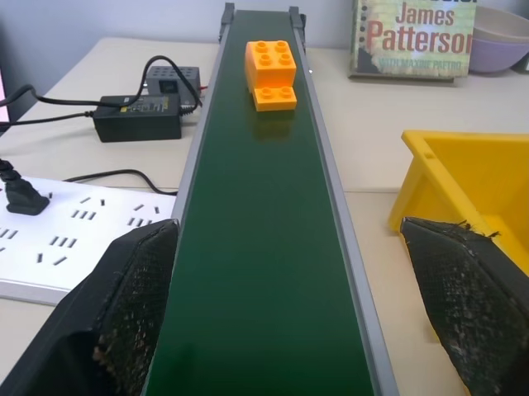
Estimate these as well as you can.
Can you tell me whether the orange-yellow block seen at x=269, y=99 or the black adapter seen at x=151, y=119 is the bigger object?
the black adapter
From this vantage point, how far off is the orange-yellow block seen at x=269, y=99? Round it.
roughly 26 cm
Would the black adapter seen at x=151, y=119 make it through a 2.3 cm-wide passage? Yes or no?
no
Depth estimate for the black adapter seen at x=151, y=119, please. Round it.
roughly 35 cm
What distance separates the black adapter seen at x=151, y=119 from the orange-yellow block seen at x=269, y=99? Round it.
roughly 15 cm
